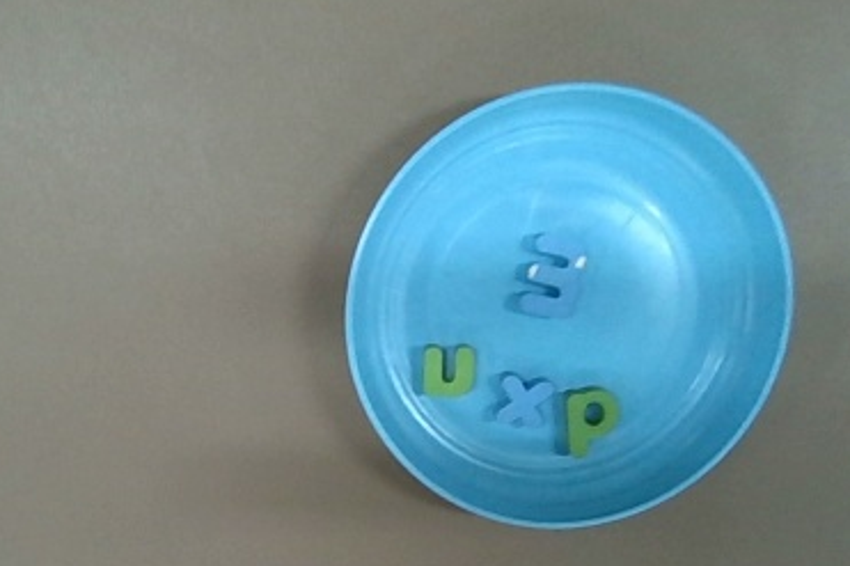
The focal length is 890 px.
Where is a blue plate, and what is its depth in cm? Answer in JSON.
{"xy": [571, 305], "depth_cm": 41.2}
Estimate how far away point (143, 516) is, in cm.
44.4
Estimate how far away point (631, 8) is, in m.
0.39
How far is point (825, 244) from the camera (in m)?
0.41
